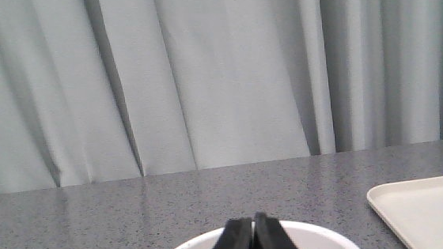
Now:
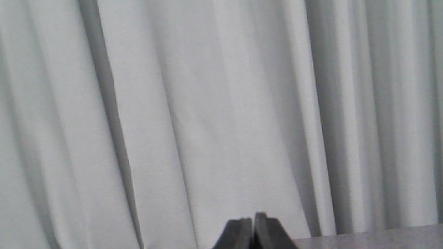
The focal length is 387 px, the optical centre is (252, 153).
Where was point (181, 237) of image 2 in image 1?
[179, 157]
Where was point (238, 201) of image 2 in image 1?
[236, 120]
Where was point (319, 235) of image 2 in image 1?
[318, 153]
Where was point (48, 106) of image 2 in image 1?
[29, 20]
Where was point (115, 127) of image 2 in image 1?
[103, 43]
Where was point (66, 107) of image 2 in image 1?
[48, 20]
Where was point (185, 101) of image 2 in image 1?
[176, 13]
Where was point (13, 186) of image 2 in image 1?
[3, 108]
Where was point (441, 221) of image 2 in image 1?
[442, 137]
